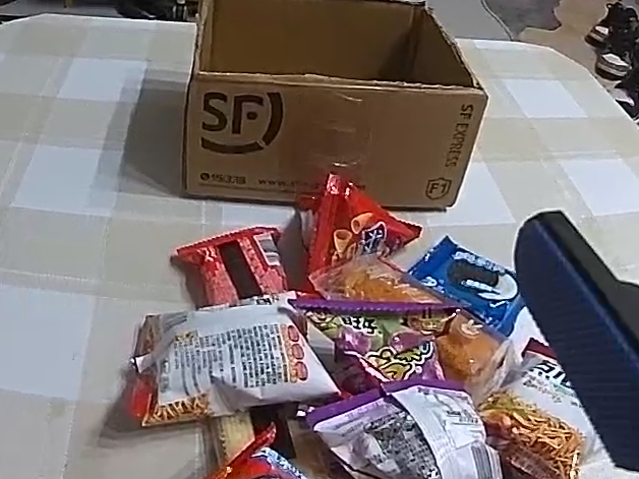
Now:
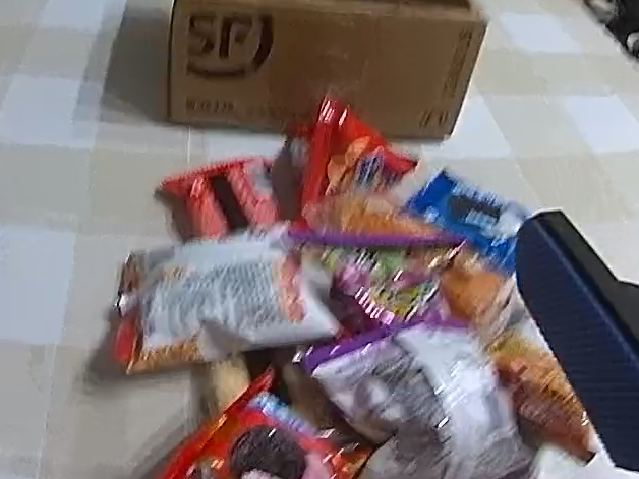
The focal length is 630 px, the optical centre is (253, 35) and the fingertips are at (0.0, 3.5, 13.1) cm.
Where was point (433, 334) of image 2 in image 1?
[428, 392]
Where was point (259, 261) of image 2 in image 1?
[267, 325]
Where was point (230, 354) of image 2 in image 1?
[238, 410]
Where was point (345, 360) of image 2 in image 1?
[344, 416]
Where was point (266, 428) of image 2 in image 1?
[269, 477]
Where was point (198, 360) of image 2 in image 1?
[208, 415]
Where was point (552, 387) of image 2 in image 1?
[542, 441]
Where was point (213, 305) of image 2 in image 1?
[222, 365]
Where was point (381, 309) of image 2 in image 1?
[379, 370]
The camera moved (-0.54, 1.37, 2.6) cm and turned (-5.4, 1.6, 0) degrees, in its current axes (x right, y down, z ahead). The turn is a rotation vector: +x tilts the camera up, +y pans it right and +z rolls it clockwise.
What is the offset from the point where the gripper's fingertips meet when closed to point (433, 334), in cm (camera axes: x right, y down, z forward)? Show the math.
Same point in image 1: (428, 392)
Lens distortion: too large to triangulate
Estimated depth ≈ 28.2 cm
Right of the camera ≈ 9.1 cm
Down from the camera ≈ 15.1 cm
Offset = (right, down, depth) − fingertips = (9.1, 15.1, 28.2) − (0.0, 3.5, 13.1) = (9.1, 11.6, 15.1) cm
Between the fingers? no
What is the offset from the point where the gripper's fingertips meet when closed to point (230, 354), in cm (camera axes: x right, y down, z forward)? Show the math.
Same point in image 1: (238, 410)
Lens distortion: too large to triangulate
Estimated depth ≈ 30.1 cm
Right of the camera ≈ -1.2 cm
Down from the camera ≈ 16.8 cm
Offset = (right, down, depth) − fingertips = (-1.2, 16.8, 30.1) − (0.0, 3.5, 13.1) = (-1.2, 13.3, 17.0) cm
Between the fingers? no
